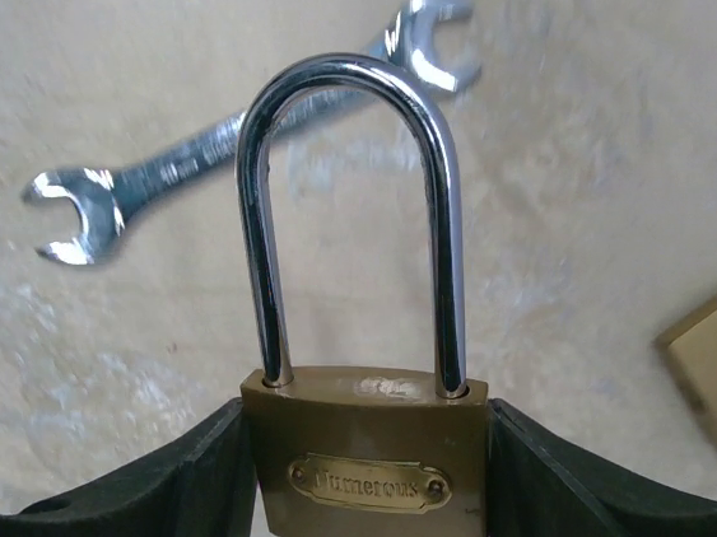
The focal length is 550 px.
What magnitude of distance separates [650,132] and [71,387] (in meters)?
0.246

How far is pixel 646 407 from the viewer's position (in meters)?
0.238

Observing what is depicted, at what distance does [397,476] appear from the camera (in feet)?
0.396

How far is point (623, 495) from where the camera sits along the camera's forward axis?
0.236 ft

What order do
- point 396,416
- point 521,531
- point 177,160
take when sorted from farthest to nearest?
1. point 177,160
2. point 396,416
3. point 521,531

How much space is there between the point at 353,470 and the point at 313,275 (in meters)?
0.100

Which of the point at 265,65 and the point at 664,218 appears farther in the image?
the point at 664,218

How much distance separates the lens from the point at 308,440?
124 mm

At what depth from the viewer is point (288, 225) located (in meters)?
0.208

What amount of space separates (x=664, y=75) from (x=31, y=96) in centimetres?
23.6

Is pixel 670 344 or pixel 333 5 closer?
pixel 333 5

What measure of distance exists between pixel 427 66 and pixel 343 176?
0.165 feet

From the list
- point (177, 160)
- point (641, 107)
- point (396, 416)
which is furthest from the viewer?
point (641, 107)

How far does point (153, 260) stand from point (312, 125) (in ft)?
0.250

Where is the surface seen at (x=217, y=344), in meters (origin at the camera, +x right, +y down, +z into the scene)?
(-0.054, 0.029, 0.212)

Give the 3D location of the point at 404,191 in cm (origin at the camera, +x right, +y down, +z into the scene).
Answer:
(1.8, -2.9, 21.2)

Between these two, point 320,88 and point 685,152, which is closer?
point 320,88

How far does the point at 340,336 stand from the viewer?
21.7 centimetres

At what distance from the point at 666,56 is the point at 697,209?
0.064 m

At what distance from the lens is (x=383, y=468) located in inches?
4.76

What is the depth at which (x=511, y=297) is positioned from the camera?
0.223 metres

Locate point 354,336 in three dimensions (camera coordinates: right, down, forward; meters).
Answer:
(-0.001, 0.027, 0.218)

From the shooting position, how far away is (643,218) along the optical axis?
0.225 meters
